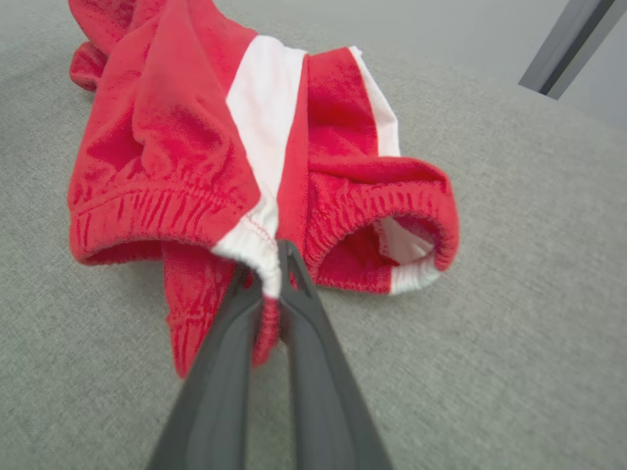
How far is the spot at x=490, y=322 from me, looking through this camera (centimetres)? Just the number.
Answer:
13.6
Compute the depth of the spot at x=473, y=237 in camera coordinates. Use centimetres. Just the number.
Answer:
16.1
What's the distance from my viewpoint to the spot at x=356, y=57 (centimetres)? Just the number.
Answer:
16.8
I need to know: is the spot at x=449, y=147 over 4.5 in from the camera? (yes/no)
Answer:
yes
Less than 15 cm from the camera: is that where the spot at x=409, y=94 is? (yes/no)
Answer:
no
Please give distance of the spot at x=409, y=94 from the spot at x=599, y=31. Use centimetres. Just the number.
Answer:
42.0
